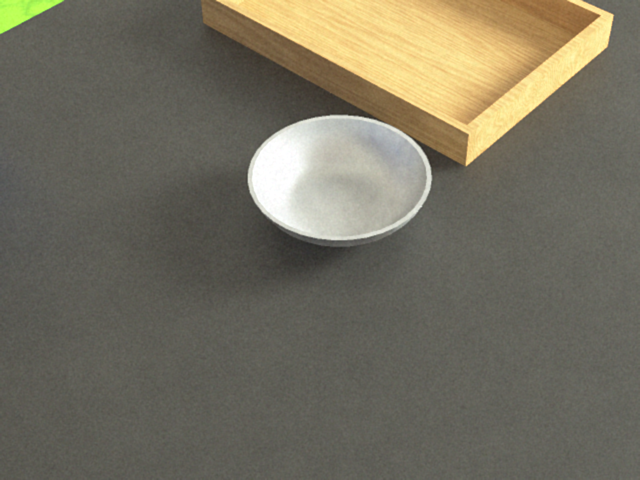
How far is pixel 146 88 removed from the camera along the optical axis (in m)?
0.882

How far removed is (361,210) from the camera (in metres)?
0.783

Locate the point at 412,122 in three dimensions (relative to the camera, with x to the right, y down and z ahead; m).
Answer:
(0.064, -0.082, 0.831)

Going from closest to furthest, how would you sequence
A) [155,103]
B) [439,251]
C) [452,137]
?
[439,251], [452,137], [155,103]

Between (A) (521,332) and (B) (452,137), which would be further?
(B) (452,137)

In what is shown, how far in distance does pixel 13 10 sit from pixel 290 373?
1497mm

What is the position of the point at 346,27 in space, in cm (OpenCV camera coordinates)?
(2.1, -16.5, 92.7)

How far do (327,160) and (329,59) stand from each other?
0.087 m

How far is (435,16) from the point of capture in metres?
0.936

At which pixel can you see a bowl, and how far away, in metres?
[339, 180], 0.804 metres

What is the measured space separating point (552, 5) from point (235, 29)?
24.4cm

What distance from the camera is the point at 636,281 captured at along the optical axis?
0.742m

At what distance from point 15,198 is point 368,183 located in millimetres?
237

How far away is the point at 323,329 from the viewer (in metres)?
0.718

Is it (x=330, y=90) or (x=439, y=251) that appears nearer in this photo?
(x=439, y=251)

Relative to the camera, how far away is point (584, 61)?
2.921 feet

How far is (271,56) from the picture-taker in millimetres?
901

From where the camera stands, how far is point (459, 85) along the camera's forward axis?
34.45 inches
